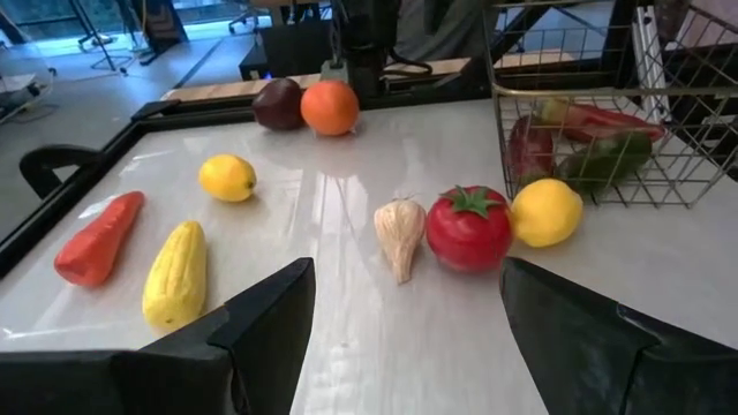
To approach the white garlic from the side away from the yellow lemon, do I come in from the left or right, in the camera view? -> left
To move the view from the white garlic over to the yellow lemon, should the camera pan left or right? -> right
